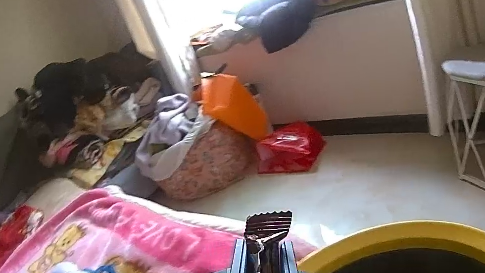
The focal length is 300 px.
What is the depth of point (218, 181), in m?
1.575
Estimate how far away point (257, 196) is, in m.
1.436
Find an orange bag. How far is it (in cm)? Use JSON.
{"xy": [233, 105], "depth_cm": 151.9}
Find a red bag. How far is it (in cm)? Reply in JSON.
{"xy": [291, 146], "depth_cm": 148.3}
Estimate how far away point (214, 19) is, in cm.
192.7
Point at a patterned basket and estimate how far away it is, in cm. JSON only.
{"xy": [206, 159], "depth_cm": 151.4}
